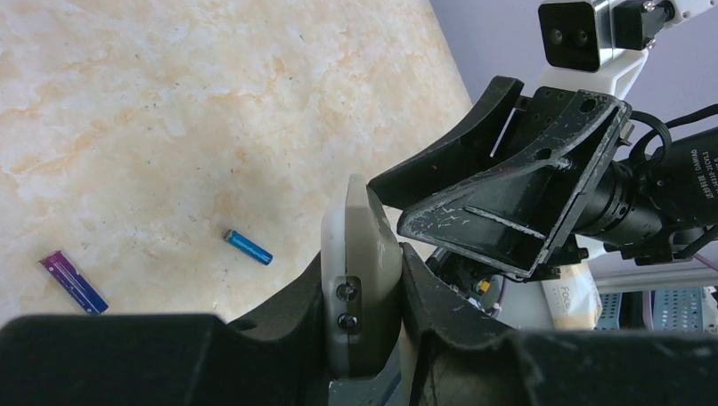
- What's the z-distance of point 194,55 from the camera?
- 32.2 centimetres
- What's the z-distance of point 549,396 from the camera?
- 3.5 centimetres
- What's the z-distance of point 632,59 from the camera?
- 21.0 centimetres
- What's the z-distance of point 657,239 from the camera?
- 27.6 centimetres
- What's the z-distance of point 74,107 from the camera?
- 25.0 centimetres
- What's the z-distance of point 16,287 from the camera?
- 21.1 centimetres
